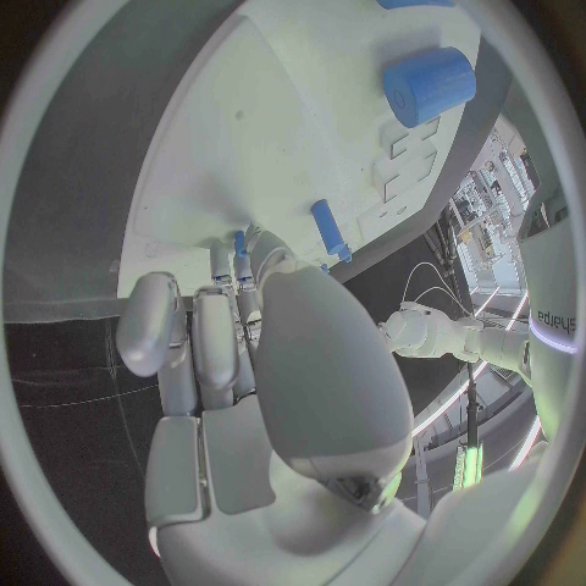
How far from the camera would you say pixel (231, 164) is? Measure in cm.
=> 8.8 cm
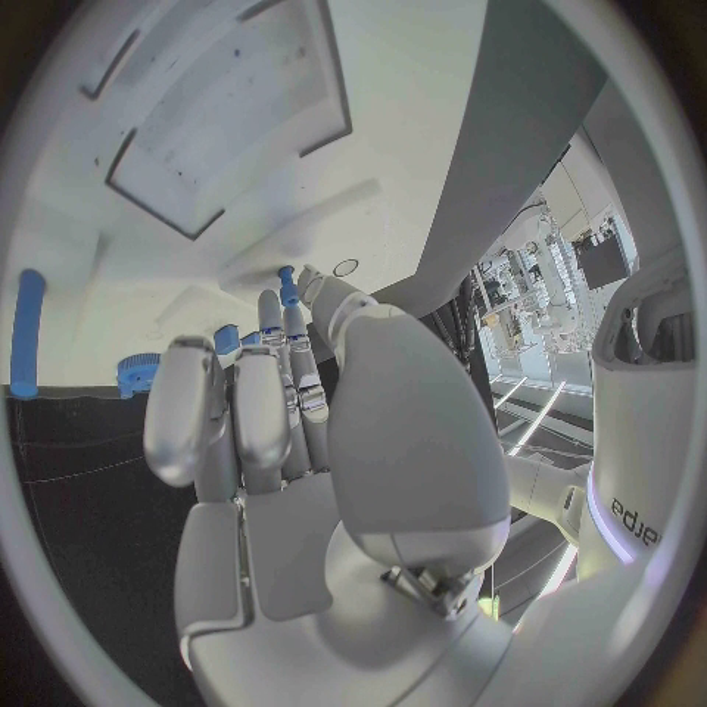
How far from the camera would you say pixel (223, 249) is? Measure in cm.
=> 9.3 cm
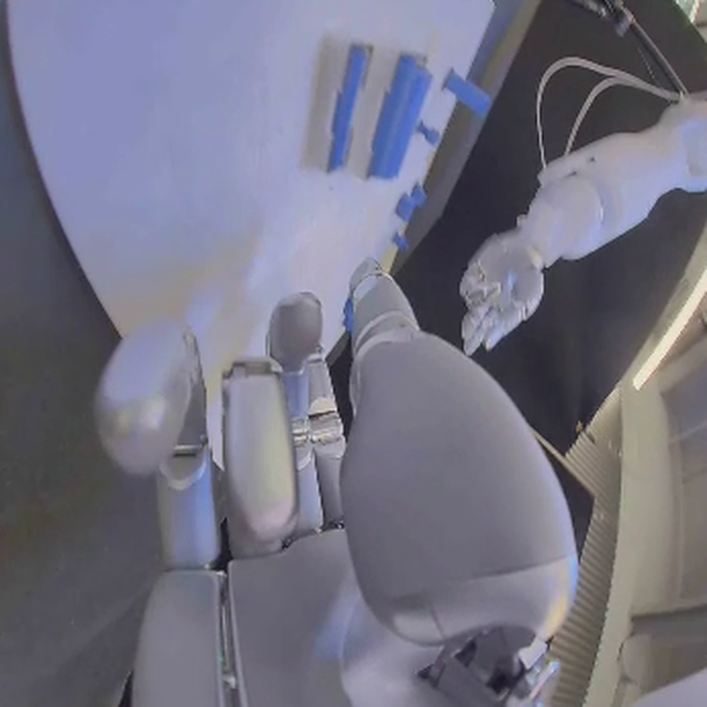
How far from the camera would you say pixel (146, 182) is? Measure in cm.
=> 6.6 cm
